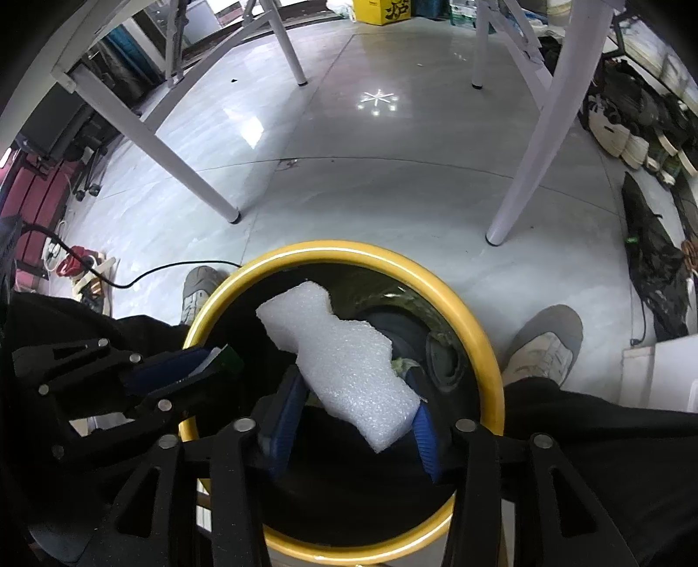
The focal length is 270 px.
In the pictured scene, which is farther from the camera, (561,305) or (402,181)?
(402,181)

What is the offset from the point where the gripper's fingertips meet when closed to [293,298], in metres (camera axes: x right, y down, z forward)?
(-0.033, -0.039, 0.005)

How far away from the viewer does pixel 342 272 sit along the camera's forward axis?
19.0 cm

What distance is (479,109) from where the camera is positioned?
46.1cm

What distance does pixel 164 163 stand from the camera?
286mm

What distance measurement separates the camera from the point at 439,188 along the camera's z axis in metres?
0.430

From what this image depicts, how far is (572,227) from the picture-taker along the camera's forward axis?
1.203 ft

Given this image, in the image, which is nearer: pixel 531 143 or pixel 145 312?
pixel 531 143

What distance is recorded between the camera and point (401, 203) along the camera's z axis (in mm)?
437

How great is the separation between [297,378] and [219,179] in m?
0.626

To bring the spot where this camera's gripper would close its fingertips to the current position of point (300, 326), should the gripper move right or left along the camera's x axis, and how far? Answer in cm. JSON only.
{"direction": "left", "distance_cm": 2.7}

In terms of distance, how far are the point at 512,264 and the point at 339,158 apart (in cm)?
38.2

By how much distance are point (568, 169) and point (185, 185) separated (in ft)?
2.439

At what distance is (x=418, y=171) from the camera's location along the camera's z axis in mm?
446

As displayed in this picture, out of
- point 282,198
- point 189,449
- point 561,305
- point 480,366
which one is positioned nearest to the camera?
point 189,449

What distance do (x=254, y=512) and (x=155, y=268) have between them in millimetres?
684

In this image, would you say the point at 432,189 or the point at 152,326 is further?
the point at 432,189

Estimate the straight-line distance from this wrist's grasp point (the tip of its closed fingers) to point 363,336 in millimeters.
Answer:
25

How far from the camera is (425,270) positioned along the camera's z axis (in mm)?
156

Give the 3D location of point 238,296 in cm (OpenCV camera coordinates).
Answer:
(-8.9, -0.5, 18.9)

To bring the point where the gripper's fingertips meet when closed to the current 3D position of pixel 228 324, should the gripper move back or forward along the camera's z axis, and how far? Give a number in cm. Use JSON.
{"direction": "forward", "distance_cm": 6.8}

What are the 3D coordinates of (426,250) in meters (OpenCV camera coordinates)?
(0.110, -0.084, 0.411)

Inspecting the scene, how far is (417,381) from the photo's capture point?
0.107 meters

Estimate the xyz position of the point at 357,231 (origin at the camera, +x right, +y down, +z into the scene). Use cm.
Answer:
(0.1, -12.0, 44.0)

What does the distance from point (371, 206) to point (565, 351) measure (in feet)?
1.252

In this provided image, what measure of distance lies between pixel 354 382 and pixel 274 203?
47.3 cm

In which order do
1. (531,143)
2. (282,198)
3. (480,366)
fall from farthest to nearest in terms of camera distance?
(282,198), (531,143), (480,366)
